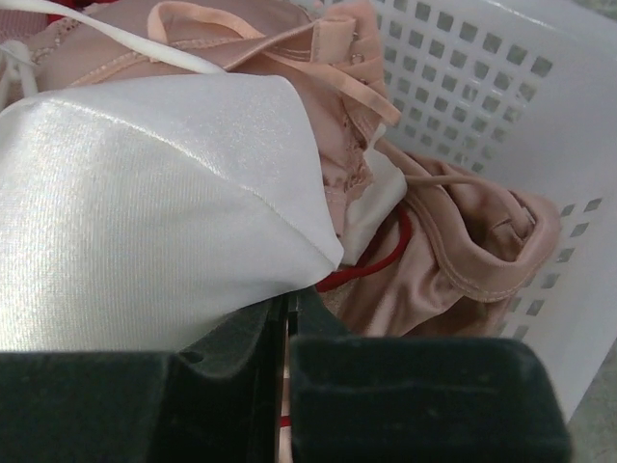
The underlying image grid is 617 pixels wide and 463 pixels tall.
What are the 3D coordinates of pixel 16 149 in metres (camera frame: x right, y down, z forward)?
(-0.073, -0.021, 0.103)

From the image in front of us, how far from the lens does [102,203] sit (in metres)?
0.098

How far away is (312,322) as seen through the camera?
0.311ft

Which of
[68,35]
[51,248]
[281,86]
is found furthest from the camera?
[68,35]

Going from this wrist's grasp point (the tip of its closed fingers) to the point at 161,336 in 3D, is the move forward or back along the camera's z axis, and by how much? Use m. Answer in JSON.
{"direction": "back", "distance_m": 0.044}

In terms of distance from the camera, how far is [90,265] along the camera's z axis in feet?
0.321

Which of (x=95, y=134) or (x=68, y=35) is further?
(x=68, y=35)

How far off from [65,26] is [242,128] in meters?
0.099

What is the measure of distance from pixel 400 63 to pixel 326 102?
0.251ft

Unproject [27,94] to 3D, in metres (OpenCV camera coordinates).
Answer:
(-0.095, -0.046, 0.139)

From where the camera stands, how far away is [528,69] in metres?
0.163

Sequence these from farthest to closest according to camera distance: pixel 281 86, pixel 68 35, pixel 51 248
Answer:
pixel 68 35
pixel 281 86
pixel 51 248

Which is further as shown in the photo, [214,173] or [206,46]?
[206,46]

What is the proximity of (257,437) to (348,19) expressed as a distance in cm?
12.6

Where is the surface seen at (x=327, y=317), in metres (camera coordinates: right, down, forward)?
(0.004, 0.020, 0.099)

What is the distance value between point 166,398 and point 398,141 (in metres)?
0.220

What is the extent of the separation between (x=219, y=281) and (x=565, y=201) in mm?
124

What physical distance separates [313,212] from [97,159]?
0.056m

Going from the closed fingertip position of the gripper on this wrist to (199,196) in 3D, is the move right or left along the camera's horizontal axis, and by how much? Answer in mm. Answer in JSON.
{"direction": "left", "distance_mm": 20}

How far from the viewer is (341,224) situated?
0.472ft

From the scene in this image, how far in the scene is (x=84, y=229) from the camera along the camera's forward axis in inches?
3.85

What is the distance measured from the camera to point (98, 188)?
0.324ft

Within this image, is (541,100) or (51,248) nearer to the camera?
(51,248)

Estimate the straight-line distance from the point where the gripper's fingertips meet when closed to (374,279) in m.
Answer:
0.033

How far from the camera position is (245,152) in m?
0.109

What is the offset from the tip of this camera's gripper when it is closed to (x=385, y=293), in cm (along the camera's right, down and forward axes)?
(3.4, 0.5, 0.3)

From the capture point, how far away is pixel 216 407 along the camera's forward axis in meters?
0.047
